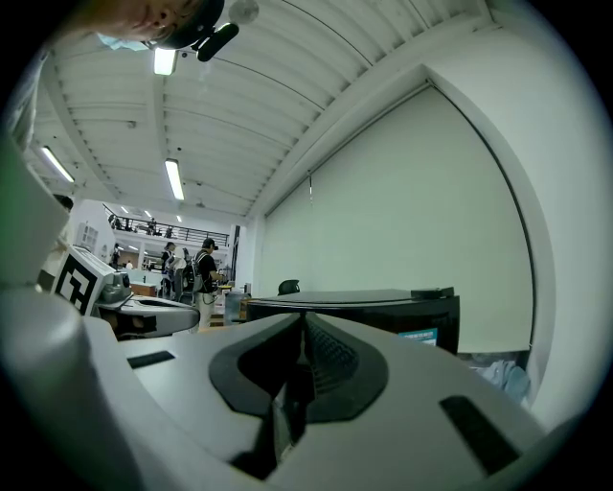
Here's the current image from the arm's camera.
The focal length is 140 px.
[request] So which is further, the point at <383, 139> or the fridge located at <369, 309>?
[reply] the point at <383, 139>
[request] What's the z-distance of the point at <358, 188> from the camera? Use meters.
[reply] 1.26 metres
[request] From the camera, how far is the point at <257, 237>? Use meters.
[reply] 3.18 metres
